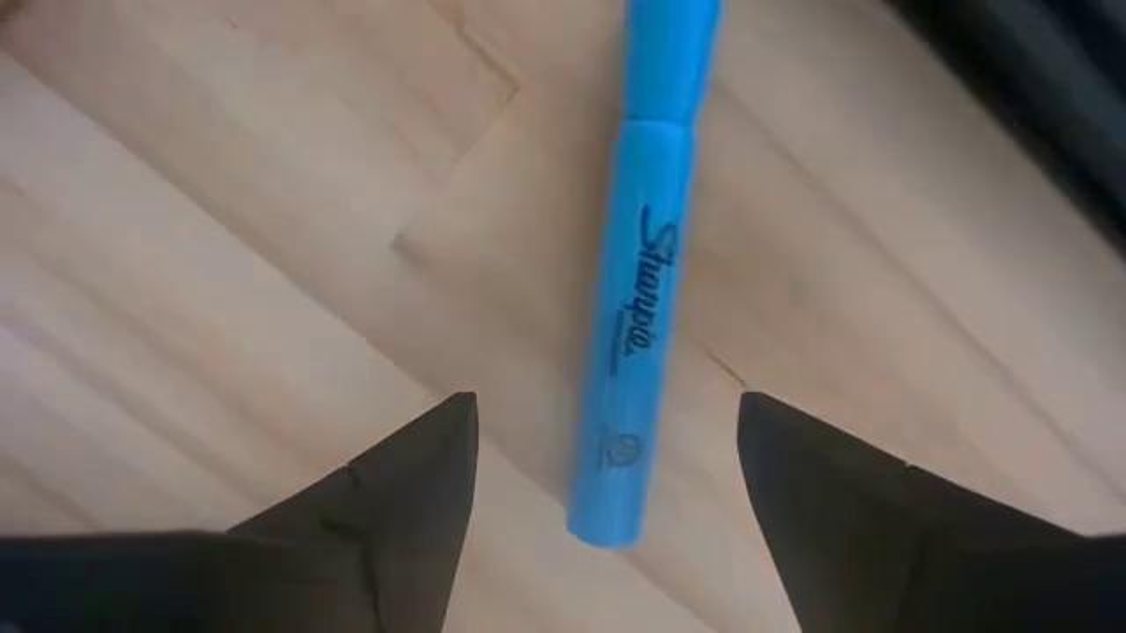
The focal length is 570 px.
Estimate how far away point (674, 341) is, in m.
0.138
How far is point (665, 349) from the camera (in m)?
0.126
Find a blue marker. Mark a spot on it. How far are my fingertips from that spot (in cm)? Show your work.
Where the fingertips would meet: pixel (612, 418), depth ≈ 10.9 cm
Blue marker: pixel (634, 301), depth ≈ 12.0 cm
Forward = object depth - fingertip depth = 12.0 - 10.9 = 1.1 cm
Right of the fingertips ≈ 0.6 cm
Down from the fingertips ≈ -2.3 cm
Straight-line distance = √(forward² + right² + down²) = √(1.1² + 0.6² + (-2.3)²) = 2.6 cm
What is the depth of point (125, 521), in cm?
15.6
